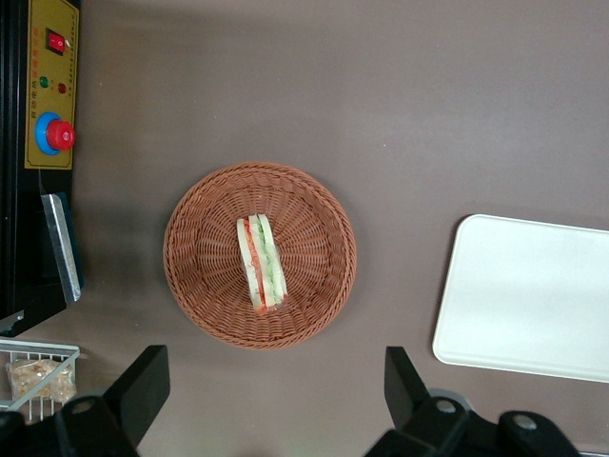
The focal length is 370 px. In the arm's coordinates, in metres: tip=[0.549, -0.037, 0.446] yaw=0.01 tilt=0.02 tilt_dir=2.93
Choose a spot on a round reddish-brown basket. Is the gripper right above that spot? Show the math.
Round reddish-brown basket: at (309, 223)
Going straight down, the gripper lands at: (302, 222)
Offset right in the picture ~ 0.011 m
Offset up in the picture ~ 0.000 m
Picture right, in the arm's axes = (cos(yaw), sin(yaw)) = (cos(0.01), sin(0.01)) = (1.000, 0.010)
Picture up, in the arm's axes = (-sin(yaw), cos(yaw)) = (-0.010, 1.000)
Move = offset right * picture right + offset up * picture up = 0.011 * (1.000, 0.010) + 0.000 * (-0.010, 1.000) = (0.011, 0.000) m
Goal = tip + move = (0.549, -0.037) + (0.011, 0.000) = (0.560, -0.037) m
Distance to move = sqrt(0.011**2 + 0.000**2) = 0.011 m
Lined up (within 0.02 m)? 0.011 < 0.02, so yes
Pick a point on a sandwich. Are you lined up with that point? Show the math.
Sandwich: at (265, 276)
Going straight down, the gripper lands at: (302, 222)
Offset right in the picture ~ -0.051 m
Offset up in the picture ~ -0.063 m
Picture right, in the arm's axes = (cos(yaw), sin(yaw)) = (cos(0.01), sin(0.01)) = (1.000, 0.010)
Picture up, in the arm's axes = (-sin(yaw), cos(yaw)) = (-0.010, 1.000)
Move = offset right * picture right + offset up * picture up = -0.051 * (1.000, 0.010) + (-0.063) * (-0.010, 1.000) = (-0.050, -0.064) m
Goal = tip + move = (0.549, -0.037) + (-0.050, -0.064) = (0.499, -0.101) m
Distance to move = sqrt((-0.050)**2 + (-0.064)**2) = 0.081 m
Lined up (within 0.02 m)? 0.081 >= 0.02, so no
